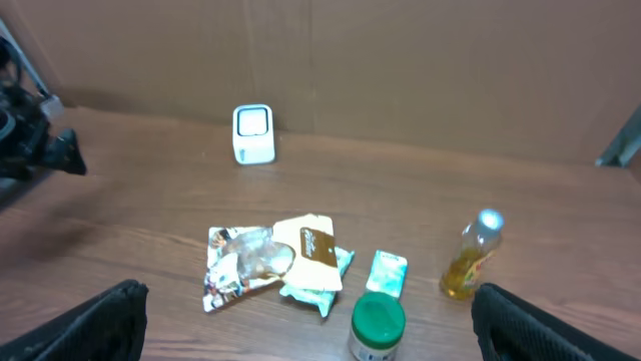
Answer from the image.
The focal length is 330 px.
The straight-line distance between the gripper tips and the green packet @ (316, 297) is 40 centimeters.
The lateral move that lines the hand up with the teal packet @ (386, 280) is 10 centimeters to the right.
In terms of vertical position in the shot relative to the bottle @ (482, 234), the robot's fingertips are further down.
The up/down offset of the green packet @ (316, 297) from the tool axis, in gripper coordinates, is 28 centimeters down.
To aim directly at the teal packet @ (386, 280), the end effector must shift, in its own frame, down.
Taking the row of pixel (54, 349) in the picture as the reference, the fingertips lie above it.
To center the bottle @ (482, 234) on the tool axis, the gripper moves 21 centimeters to the right and 16 centimeters down.
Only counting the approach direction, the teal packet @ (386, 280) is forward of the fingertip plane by 32 centimeters.
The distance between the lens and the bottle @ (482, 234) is 41 centimeters.
